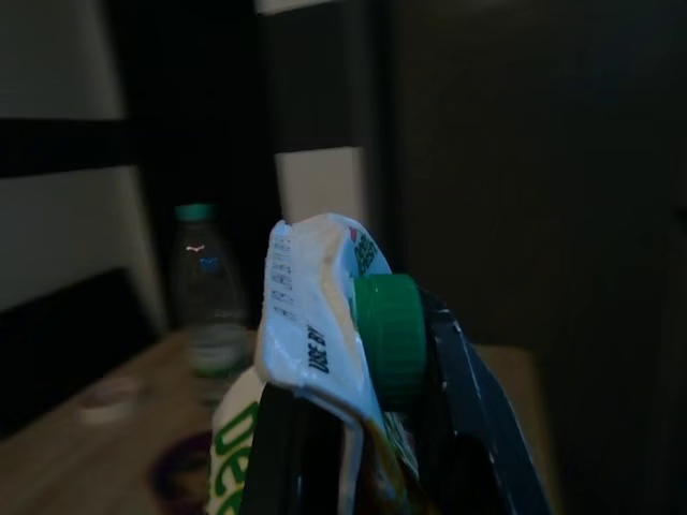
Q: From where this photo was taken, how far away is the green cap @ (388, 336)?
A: 76 mm
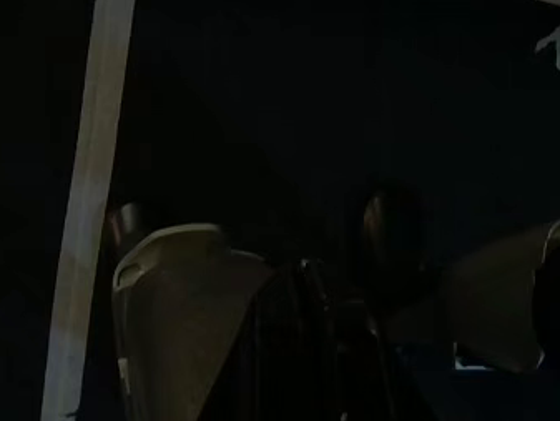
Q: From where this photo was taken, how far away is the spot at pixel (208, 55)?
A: 634 mm
